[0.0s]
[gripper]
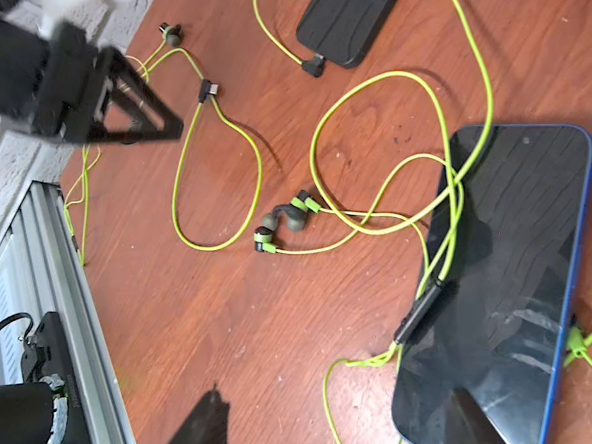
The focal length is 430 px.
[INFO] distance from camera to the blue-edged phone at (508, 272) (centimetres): 18.1
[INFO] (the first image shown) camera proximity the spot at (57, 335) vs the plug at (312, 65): plug at (312, 65)
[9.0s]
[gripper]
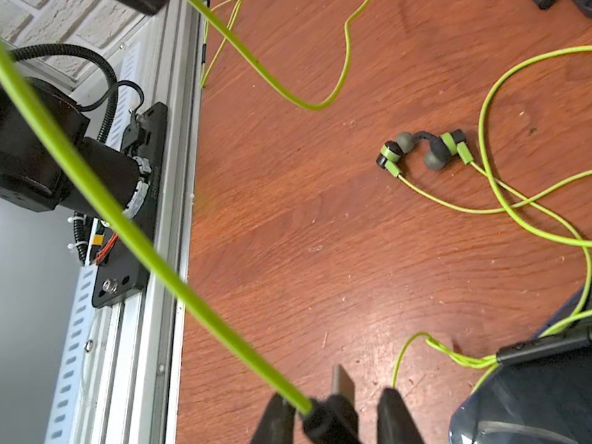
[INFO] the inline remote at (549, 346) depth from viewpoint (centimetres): 15.5
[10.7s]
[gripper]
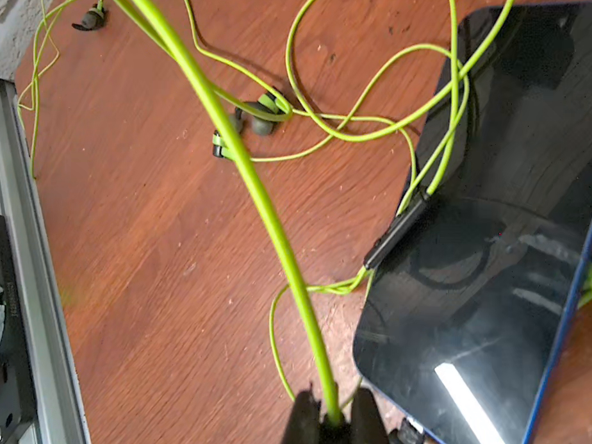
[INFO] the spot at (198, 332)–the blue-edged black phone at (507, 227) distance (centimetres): 17.3
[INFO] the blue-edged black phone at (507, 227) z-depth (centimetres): 13.8
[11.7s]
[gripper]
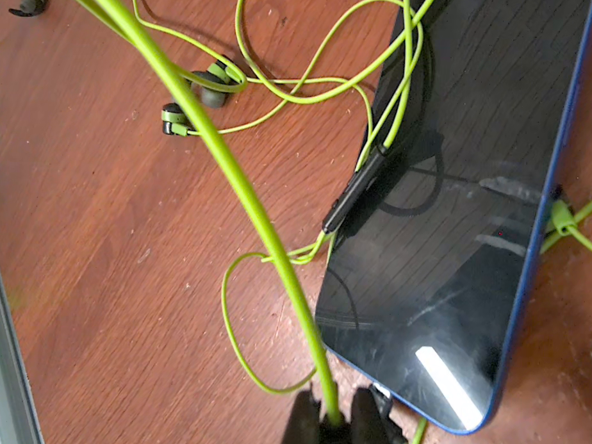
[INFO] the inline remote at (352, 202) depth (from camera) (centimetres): 15.1
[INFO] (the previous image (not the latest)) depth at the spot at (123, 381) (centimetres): 28.6
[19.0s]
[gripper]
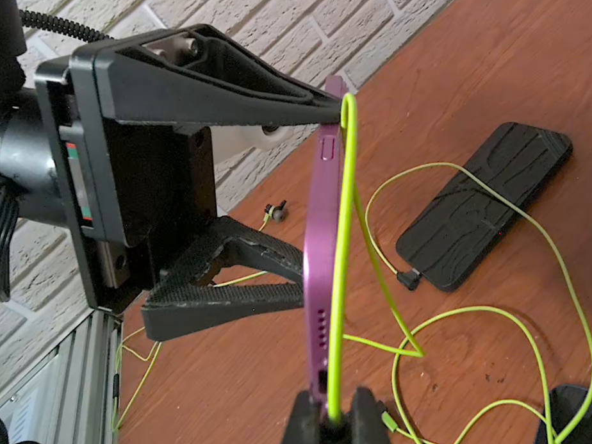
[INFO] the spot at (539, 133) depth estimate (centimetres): 31.7
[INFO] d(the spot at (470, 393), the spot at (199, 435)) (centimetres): 23.0
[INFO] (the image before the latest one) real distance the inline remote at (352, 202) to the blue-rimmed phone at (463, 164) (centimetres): 3.9
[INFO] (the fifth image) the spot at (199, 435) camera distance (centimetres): 38.2
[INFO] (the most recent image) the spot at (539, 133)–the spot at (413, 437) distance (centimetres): 22.5
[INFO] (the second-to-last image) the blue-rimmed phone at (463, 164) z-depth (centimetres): 13.2
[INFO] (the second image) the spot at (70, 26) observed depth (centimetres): 64.3
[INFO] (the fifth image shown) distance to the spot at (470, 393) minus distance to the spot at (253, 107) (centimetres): 10.5
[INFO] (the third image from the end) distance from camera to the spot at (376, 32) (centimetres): 19.3
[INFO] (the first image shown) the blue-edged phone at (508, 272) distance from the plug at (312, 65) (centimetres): 18.2
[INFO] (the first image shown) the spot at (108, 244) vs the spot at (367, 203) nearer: spot at (367, 203)
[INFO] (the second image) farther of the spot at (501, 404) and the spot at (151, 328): spot at (151, 328)
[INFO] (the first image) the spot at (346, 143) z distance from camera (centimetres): 26.8
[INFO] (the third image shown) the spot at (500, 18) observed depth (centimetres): 14.1
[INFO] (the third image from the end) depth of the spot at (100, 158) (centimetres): 34.3
